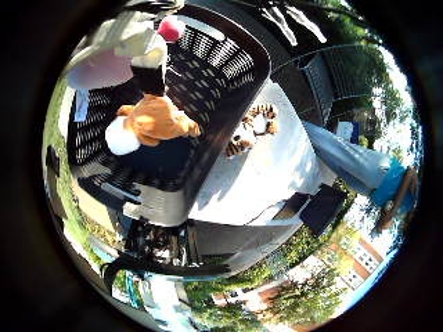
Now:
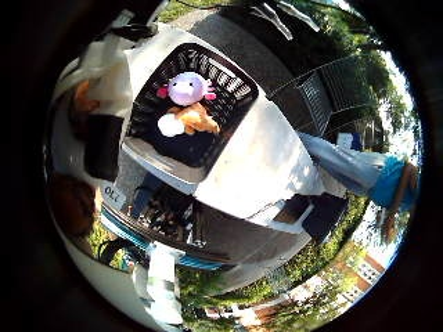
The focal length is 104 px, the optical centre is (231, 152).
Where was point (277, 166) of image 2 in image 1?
[281, 166]
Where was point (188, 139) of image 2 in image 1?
[155, 149]
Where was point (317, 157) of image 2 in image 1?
[318, 147]
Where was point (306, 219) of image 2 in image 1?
[304, 210]
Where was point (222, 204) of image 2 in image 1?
[215, 217]
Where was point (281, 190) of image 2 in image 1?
[283, 189]
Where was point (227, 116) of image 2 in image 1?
[211, 109]
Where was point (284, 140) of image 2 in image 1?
[290, 136]
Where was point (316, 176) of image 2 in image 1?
[316, 169]
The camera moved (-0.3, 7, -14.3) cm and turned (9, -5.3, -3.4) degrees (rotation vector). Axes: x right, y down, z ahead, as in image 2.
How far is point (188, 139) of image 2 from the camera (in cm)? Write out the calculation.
Match in image 1: (155, 149)
Lens distortion: too large to triangulate
Estimated depth ≈ 38.4 cm
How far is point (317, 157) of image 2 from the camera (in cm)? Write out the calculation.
Match in image 1: (318, 147)
Lens distortion: too large to triangulate
Estimated depth ≈ 65.7 cm
